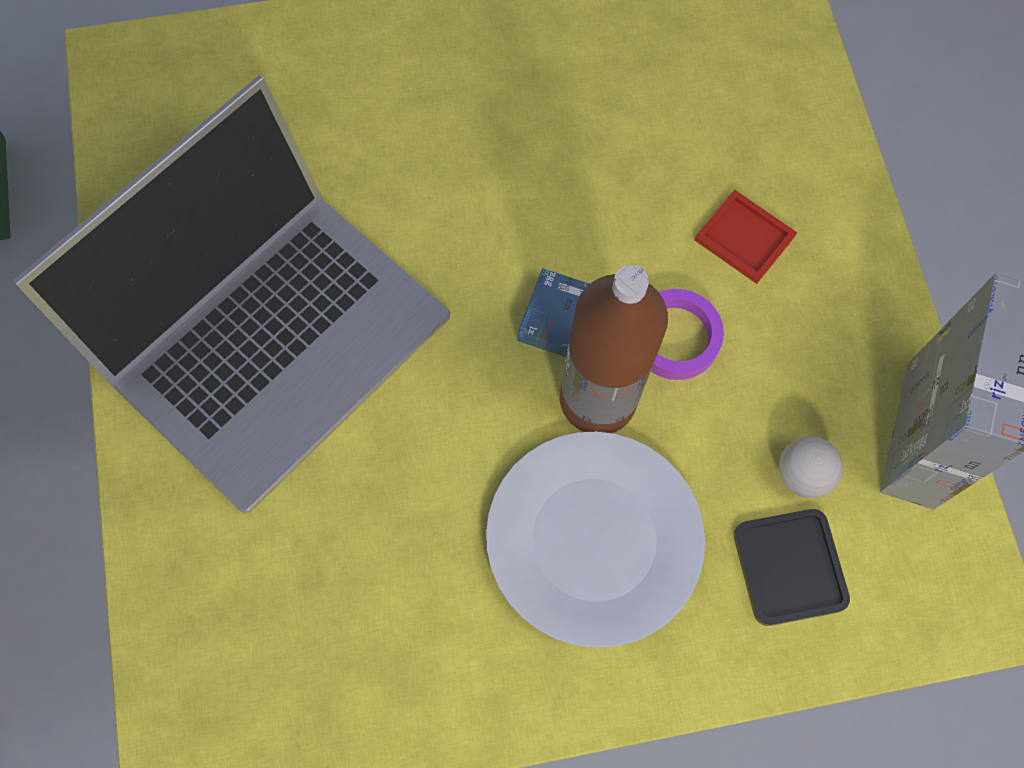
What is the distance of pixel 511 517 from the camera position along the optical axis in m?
1.23

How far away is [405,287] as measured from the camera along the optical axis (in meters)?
1.32

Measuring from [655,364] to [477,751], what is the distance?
1.498ft

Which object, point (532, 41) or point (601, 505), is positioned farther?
point (532, 41)

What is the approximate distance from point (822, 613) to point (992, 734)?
3.559 ft

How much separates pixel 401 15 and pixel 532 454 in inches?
24.08

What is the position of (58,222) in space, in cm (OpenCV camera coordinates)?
(-94.0, -33.5, 236.9)

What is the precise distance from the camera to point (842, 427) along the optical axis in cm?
128.5

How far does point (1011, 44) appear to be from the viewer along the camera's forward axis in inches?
101.33

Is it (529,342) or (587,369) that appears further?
(529,342)

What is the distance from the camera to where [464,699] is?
3.855ft

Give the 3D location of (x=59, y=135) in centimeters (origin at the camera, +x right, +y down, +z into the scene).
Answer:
(-96.6, -53.0, 244.0)

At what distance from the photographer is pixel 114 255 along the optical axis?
3.840 ft

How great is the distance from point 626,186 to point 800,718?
45.13 inches

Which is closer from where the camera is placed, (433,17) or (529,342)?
(529,342)

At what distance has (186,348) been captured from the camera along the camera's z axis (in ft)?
4.22

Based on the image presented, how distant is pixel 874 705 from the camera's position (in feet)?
6.80
